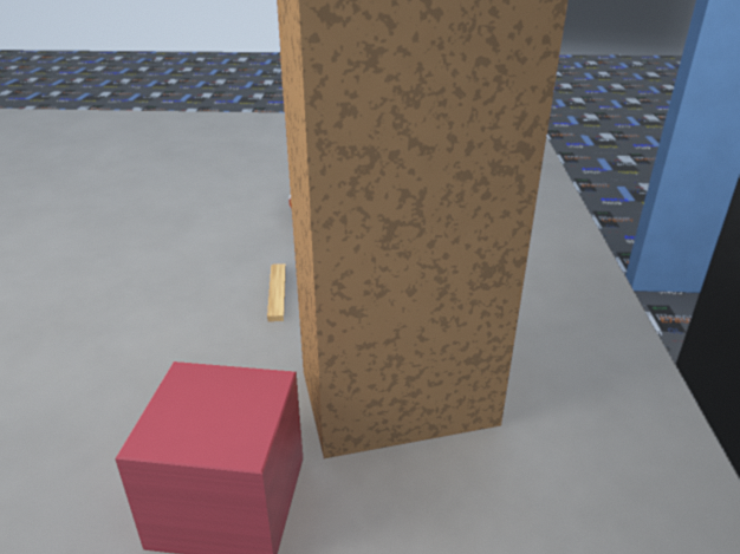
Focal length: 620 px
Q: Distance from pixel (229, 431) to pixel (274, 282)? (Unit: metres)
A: about 0.20 metres
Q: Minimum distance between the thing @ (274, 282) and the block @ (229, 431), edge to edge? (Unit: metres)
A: about 0.11 metres
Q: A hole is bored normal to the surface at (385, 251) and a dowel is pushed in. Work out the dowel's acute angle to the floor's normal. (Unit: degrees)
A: about 90 degrees
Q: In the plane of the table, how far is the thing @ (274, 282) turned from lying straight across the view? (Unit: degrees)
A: about 84 degrees
